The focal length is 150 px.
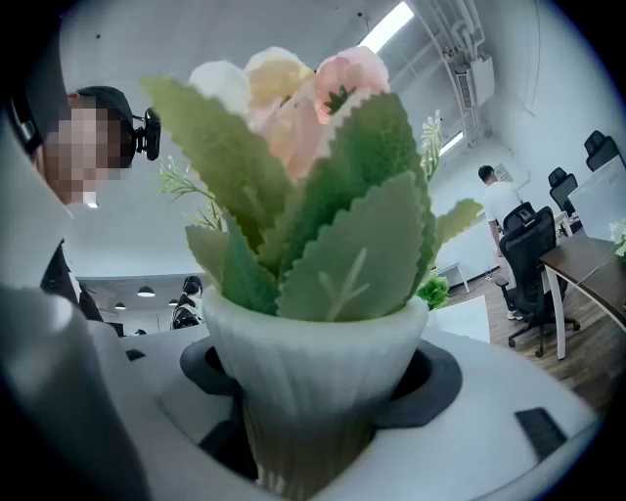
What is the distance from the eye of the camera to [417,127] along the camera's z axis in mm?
2235

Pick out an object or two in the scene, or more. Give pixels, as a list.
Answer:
- flowers [303, 186]
- vase [314, 383]
